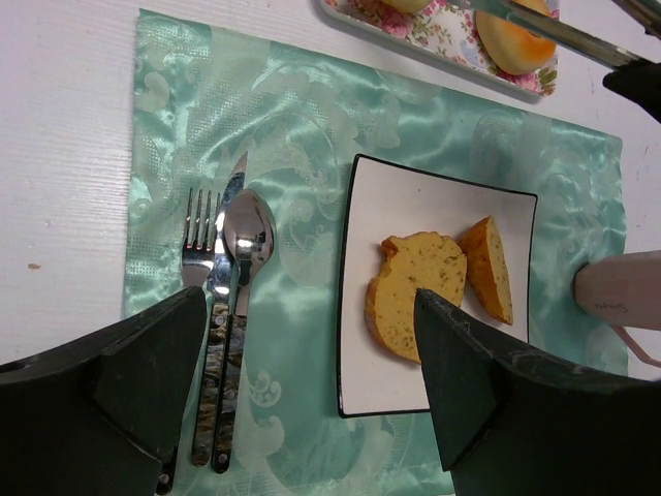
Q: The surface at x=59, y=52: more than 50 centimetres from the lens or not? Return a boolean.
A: false
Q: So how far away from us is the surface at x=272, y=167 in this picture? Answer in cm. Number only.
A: 32.8
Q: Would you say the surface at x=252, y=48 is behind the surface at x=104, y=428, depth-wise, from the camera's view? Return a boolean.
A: true
